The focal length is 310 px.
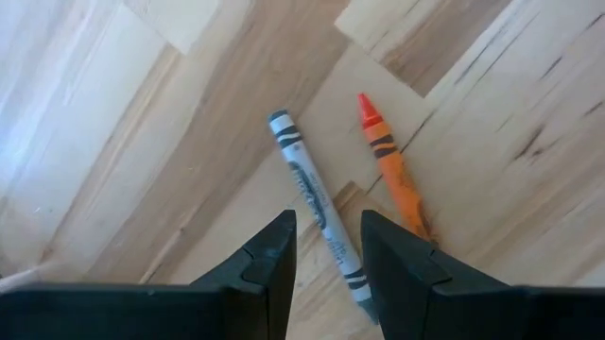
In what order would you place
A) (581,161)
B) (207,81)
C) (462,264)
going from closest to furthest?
(462,264) → (581,161) → (207,81)

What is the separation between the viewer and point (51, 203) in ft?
0.528

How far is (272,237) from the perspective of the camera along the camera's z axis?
0.261ft

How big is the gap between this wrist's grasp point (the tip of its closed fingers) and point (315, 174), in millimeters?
22

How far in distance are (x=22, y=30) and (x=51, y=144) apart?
0.187ft

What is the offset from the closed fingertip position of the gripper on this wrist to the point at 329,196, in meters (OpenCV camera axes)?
(0.000, -0.009, 0.012)

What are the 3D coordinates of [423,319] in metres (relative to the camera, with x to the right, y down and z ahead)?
(0.025, 0.030, 0.063)

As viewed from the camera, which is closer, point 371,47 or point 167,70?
point 371,47

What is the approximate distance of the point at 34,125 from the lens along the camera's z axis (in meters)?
0.157

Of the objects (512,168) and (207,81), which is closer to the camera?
(512,168)

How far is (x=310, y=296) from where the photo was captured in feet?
0.425

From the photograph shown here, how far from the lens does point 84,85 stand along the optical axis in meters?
0.146

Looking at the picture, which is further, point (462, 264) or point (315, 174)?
point (315, 174)

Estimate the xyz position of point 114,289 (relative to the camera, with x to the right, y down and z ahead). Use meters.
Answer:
(-0.021, 0.013, 0.034)

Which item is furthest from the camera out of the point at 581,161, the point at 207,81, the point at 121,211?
the point at 121,211

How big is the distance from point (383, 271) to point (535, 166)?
2.62 inches

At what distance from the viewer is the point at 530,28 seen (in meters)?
0.098

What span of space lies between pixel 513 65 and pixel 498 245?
0.203ft

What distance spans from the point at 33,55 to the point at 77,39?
0.095 feet

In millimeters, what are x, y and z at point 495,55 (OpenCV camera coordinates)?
(64, -39, 101)

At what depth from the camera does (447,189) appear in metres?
0.110

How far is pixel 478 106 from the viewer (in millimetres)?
105

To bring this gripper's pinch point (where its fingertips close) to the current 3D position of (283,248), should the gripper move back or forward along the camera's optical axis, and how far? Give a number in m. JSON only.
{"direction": "back", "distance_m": 0.036}

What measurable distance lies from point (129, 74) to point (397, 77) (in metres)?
0.117

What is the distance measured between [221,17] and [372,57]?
6.4cm

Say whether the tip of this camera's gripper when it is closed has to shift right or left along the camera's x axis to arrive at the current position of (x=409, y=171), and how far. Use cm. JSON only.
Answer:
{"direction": "right", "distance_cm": 2.9}

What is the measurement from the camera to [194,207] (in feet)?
0.455
